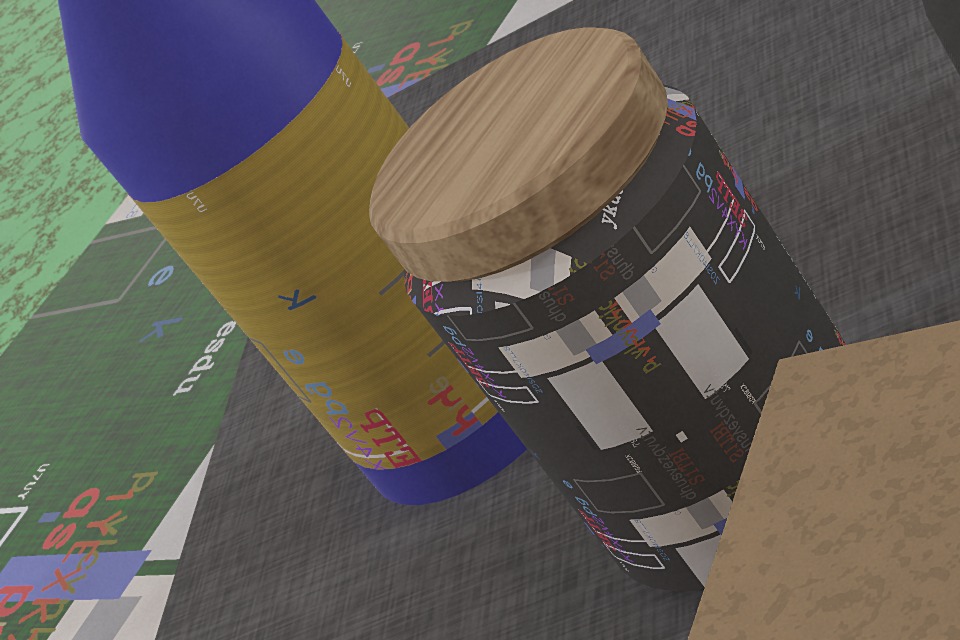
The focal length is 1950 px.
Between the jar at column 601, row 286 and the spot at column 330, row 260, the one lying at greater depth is the spot at column 330, row 260.
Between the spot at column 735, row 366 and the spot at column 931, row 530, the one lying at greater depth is the spot at column 735, row 366.
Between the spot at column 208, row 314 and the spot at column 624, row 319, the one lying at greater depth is the spot at column 208, row 314.
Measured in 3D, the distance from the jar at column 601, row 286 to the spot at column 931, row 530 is 9.2 cm.
